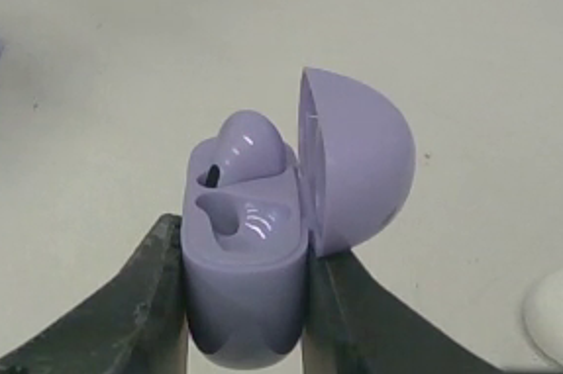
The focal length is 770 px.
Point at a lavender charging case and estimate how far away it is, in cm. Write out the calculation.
Location: (250, 228)
Edges: (189, 319), (368, 86)
Apparent span = sqrt((368 - 189)^2 + (319 - 86)^2) = 294 px
Actual span: about 4.7 cm
Distance from the camera = focal length * actual span / apparent span = 770 * 4.7 / 294 = 12.3 cm
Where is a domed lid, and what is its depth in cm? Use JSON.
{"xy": [356, 143], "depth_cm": 11.5}
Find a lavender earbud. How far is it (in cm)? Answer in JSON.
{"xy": [250, 149], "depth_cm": 13.6}
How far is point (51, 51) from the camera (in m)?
0.512
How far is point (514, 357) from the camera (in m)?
0.329
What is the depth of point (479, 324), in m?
0.342
